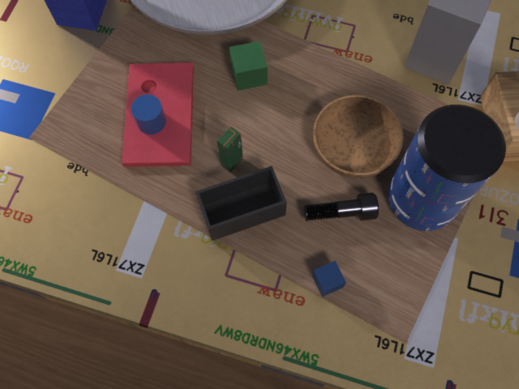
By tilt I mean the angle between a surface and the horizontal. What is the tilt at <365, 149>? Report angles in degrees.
0°.
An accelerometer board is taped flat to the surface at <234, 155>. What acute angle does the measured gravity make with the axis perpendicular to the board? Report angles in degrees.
90°.
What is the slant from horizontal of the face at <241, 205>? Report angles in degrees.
0°.
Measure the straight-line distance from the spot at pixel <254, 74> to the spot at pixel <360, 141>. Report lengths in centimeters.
12.3 cm.
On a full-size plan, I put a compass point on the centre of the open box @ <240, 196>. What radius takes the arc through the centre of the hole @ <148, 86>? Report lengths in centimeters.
16.2 cm.
